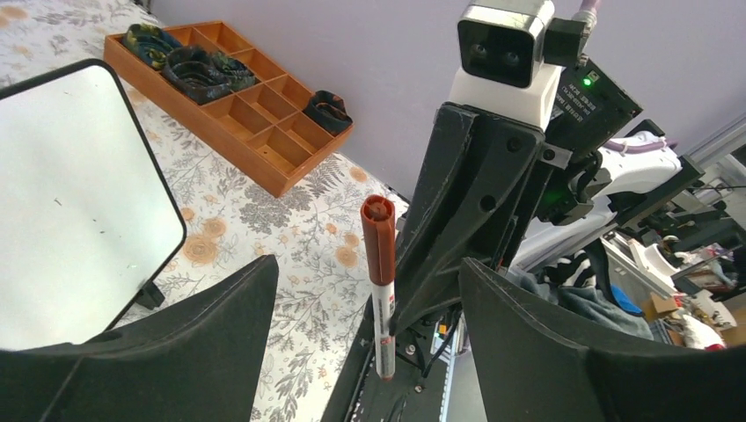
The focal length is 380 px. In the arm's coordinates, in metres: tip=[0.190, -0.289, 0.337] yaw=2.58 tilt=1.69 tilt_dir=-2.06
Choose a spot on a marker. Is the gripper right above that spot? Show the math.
Marker: at (376, 210)
Where the gripper would land: (369, 262)
Gap right in the picture ≈ -0.010 m
Gap up in the picture ≈ 0.003 m
Picture right, in the arm's axes = (cos(yaw), sin(yaw)) = (cos(2.58), sin(2.58)) = (-0.846, 0.533)
Picture up, in the arm's axes = (-sin(yaw), cos(yaw)) = (-0.533, -0.846)
Move = gap right × picture right + gap up × picture up = -0.010 × (-0.846, 0.533) + 0.003 × (-0.533, -0.846) = (0.007, -0.008) m
New position = tip + move = (0.190, -0.289) + (0.007, -0.008) = (0.197, -0.297) m
Distance to move = √(0.007² + (-0.008)²) = 0.011 m
Lined up (within 0.02 m)? 0.011 < 0.02, so yes
